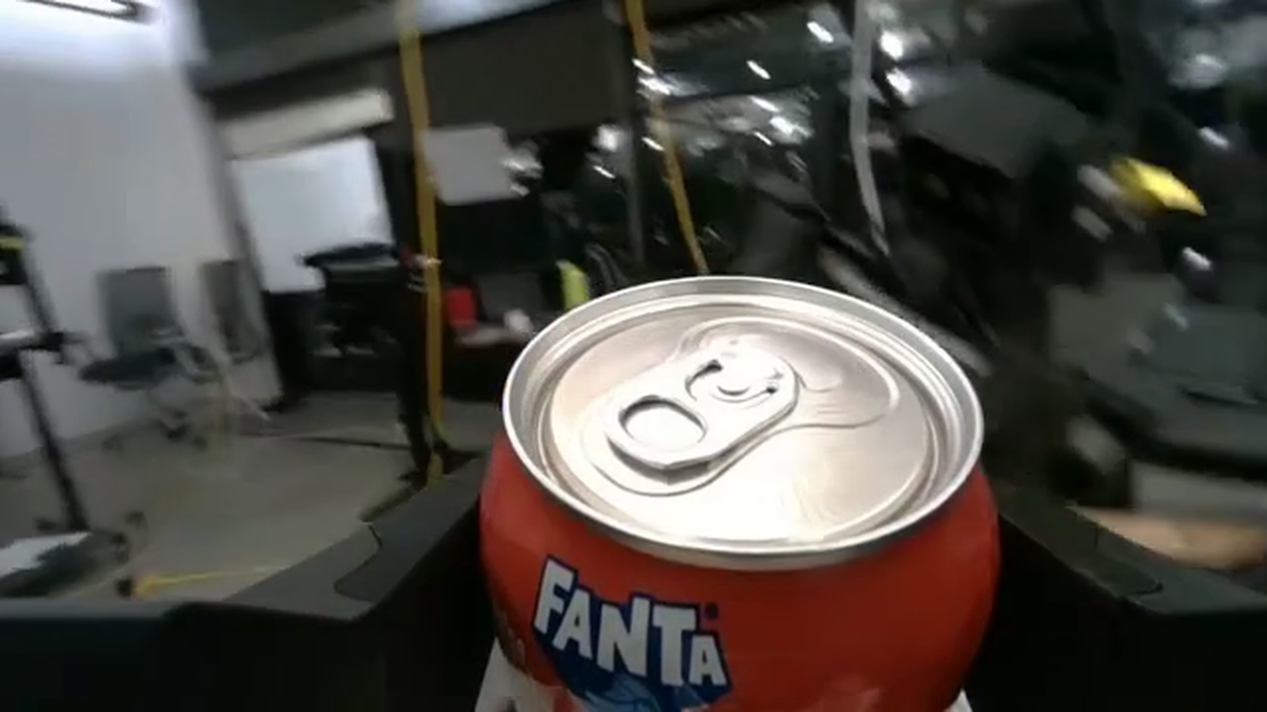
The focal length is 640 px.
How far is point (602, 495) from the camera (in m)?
0.07
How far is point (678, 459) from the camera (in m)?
0.07
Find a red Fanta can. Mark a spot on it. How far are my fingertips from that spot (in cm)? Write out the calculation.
Where the fingertips would meet: pixel (699, 474), depth ~ 11.0 cm
Red Fanta can: pixel (737, 493), depth ~ 7.1 cm
Ahead = object depth - fingertip depth = 7.1 - 11.0 = -3.9 cm
Right of the fingertips ~ 0.1 cm
Down from the fingertips ~ -0.5 cm
Total distance = sqrt(ahead**2 + right**2 + down**2) = sqrt((-3.9)**2 + 0.1**2 + (-0.5)**2) = 3.9 cm
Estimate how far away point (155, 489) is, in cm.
329.3
